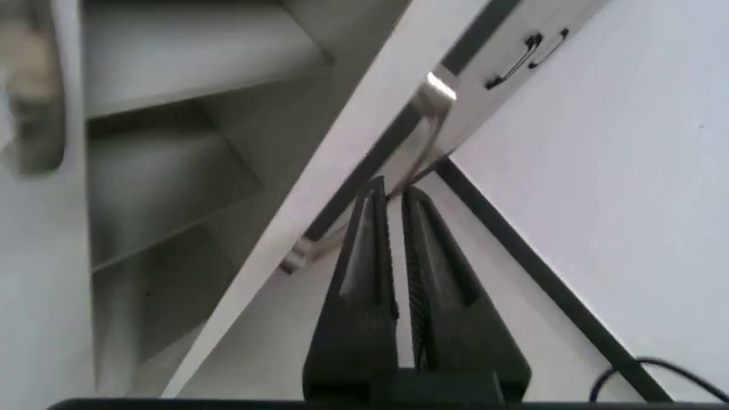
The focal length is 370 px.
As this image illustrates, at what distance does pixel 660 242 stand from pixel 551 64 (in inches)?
20.48

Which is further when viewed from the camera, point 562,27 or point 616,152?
point 616,152

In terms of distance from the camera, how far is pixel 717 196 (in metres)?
0.810

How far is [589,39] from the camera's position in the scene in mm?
859

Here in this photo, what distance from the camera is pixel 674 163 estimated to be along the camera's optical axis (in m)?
0.853

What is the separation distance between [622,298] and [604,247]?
140 mm

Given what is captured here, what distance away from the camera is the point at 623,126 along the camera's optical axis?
88.3 centimetres

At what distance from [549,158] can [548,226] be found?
0.182 meters

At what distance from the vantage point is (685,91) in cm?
80.5

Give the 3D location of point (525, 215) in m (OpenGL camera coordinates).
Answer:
(0.454, -0.017, -1.018)

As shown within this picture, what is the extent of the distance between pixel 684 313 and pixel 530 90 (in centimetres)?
66.0

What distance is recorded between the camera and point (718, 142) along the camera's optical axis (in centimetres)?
79.1

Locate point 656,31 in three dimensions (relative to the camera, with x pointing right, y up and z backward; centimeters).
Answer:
(64.5, 39.0, -79.4)

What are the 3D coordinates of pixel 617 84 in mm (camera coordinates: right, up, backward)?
(606, 295, -861)

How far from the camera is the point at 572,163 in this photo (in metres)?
0.969

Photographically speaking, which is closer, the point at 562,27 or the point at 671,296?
the point at 562,27

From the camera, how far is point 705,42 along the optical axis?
29.72 inches

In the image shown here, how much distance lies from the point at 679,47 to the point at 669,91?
0.092 m

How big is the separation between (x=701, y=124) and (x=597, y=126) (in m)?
0.196

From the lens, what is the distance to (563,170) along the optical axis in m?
0.981
